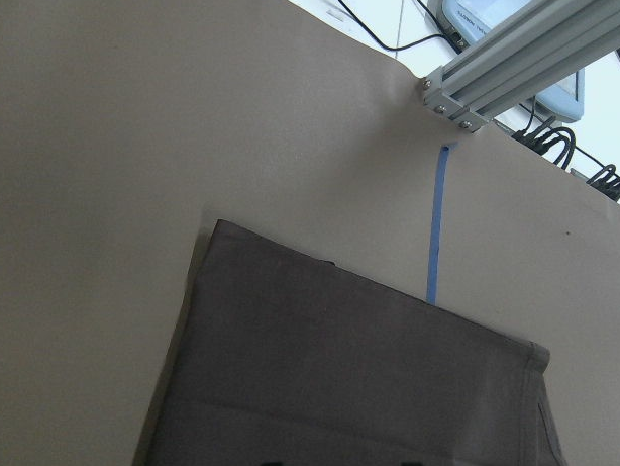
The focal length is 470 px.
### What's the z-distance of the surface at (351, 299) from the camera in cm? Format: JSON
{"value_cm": 34.0}

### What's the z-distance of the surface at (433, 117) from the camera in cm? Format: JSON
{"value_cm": 43.5}

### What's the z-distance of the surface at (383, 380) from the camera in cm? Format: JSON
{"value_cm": 33.5}

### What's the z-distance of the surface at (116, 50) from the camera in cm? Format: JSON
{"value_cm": 30.0}

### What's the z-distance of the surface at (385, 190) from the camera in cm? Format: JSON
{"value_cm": 38.5}

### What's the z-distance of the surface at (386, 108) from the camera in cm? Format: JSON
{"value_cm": 40.9}

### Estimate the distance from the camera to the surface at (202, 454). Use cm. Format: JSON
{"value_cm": 26.2}

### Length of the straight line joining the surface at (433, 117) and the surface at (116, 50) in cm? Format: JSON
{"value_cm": 27.4}

